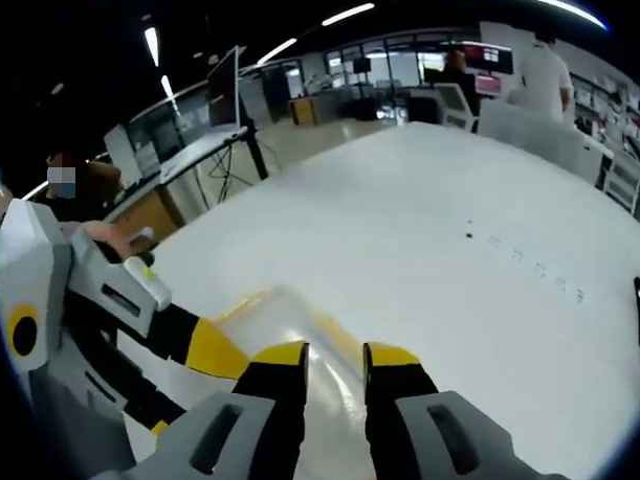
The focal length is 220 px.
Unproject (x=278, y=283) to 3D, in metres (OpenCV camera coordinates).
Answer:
(-0.056, 0.058, 0.287)

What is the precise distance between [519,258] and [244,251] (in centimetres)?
42.4

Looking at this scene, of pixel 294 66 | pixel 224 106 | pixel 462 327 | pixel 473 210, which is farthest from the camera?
pixel 294 66

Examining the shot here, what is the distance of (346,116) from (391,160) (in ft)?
14.995

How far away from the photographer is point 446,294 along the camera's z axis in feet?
0.707

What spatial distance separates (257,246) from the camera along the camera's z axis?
36.0cm

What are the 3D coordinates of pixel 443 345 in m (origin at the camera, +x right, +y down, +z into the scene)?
(0.119, 0.103, 0.174)

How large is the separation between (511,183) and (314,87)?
5149mm

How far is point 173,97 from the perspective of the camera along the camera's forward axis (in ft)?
10.478

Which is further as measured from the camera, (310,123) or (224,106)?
(310,123)

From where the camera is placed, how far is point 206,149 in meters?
0.511

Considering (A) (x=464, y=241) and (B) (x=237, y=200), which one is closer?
(A) (x=464, y=241)

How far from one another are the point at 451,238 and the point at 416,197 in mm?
123

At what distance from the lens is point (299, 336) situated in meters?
0.222

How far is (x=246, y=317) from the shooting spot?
0.835ft

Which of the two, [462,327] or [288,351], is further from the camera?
[462,327]

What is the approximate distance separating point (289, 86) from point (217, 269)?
5.225m

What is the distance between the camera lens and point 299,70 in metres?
3.956

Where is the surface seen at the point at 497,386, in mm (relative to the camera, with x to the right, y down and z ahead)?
(162, 136, 121)

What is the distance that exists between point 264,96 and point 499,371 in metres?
5.351

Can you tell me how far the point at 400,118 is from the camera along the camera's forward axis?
12.415ft

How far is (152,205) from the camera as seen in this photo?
143.4cm

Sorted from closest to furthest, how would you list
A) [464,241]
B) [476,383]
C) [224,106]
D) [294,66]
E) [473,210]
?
[476,383] < [464,241] < [473,210] < [224,106] < [294,66]
